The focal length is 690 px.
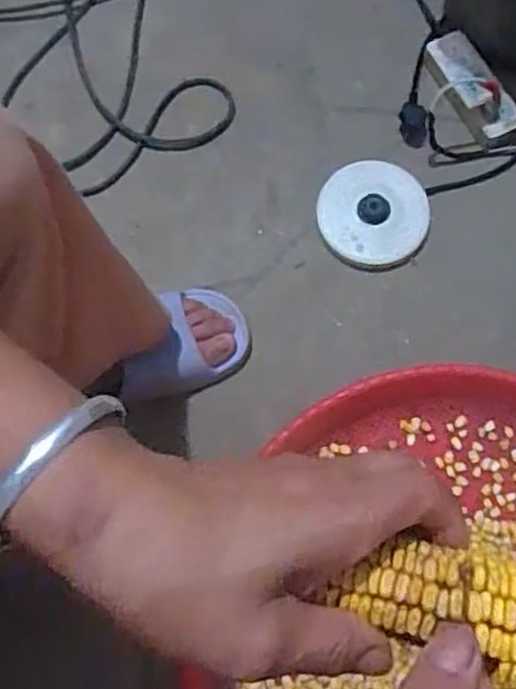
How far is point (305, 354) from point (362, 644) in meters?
0.495

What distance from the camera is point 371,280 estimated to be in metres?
0.752

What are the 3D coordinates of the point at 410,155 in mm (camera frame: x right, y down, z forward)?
(183, -227, 776)

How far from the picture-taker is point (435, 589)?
0.883 feet

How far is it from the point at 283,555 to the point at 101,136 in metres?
0.692

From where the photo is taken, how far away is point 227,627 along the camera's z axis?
0.241 m

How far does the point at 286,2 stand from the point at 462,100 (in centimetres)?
27.5

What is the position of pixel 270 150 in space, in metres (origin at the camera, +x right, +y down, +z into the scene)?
(0.018, -0.234, 0.797)

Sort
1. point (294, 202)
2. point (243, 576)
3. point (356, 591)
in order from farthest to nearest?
point (294, 202) → point (356, 591) → point (243, 576)

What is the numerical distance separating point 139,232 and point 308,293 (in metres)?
0.202

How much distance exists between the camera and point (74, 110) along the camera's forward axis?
33.11 inches

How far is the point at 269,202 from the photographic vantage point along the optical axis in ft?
2.555

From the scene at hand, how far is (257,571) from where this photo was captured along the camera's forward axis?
0.790 feet

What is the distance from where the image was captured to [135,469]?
0.251m

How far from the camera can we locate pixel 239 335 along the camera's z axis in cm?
73.2

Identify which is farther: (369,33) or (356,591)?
(369,33)

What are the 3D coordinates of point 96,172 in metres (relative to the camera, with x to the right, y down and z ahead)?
(-0.182, -0.204, 0.803)

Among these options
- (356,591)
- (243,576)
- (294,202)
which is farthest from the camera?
(294,202)

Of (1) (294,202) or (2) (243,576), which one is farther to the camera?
(1) (294,202)

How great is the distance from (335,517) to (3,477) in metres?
0.109

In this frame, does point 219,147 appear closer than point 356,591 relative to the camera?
No

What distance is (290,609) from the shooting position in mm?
254

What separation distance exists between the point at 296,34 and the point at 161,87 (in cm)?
18.4
